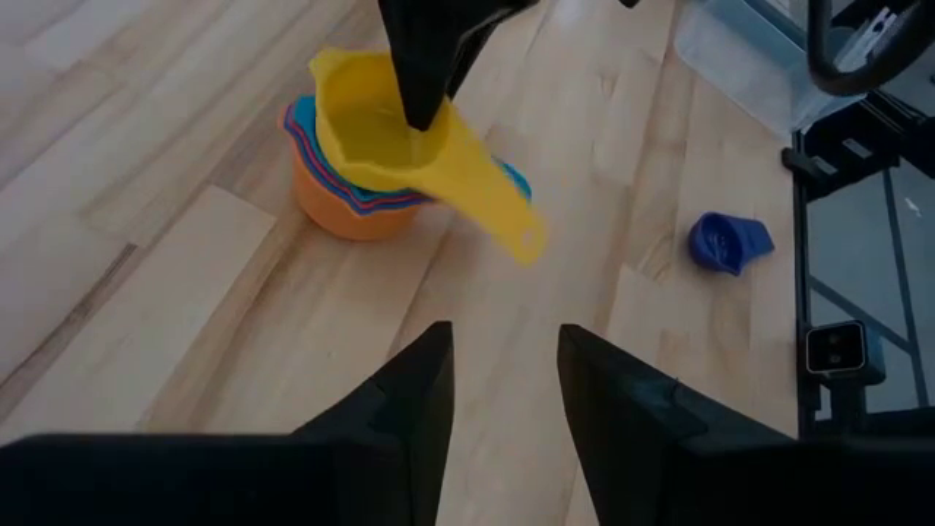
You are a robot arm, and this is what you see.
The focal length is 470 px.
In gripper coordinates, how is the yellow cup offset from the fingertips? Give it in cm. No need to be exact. The move is 5 centimeters to the left, 2 centimeters up and 16 centimeters forward.
